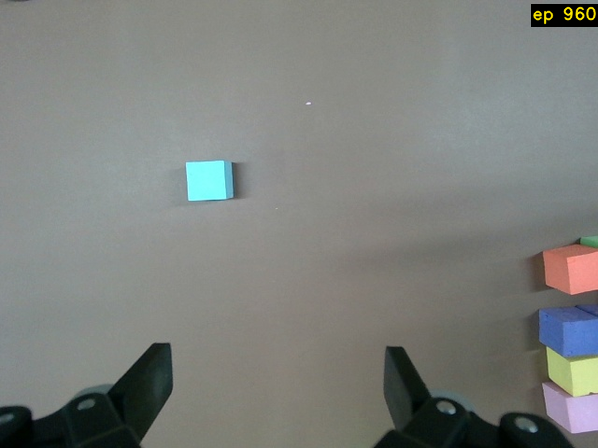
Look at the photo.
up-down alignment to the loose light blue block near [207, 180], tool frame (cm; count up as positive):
10.0
